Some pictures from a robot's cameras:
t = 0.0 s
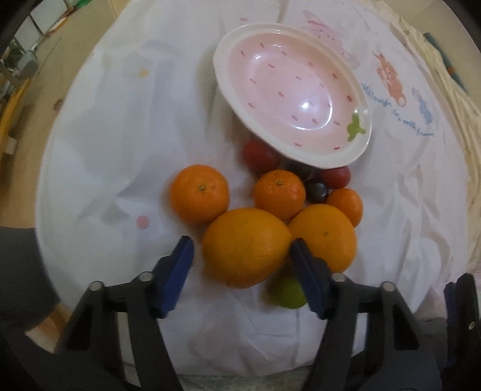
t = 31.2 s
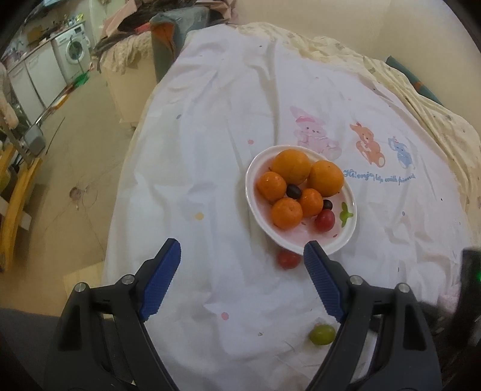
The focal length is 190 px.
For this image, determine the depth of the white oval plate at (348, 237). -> Approx. 244 millimeters
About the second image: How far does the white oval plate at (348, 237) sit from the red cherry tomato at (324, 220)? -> Approx. 49 millimeters
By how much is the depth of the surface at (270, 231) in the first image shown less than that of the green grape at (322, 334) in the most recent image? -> 58 millimeters
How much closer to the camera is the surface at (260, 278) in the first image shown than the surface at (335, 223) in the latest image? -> 178 millimeters
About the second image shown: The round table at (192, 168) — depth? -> Approx. 250 millimeters
